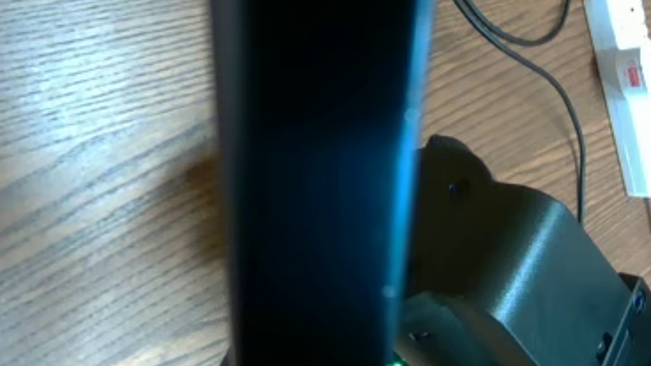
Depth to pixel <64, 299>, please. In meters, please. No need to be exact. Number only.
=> 0.30
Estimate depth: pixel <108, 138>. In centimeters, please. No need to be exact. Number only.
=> 31
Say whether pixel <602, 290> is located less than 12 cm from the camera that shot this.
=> no
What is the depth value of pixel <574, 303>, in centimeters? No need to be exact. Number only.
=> 15
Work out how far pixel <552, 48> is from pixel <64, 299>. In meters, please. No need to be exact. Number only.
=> 0.43
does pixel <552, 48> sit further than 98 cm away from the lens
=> no
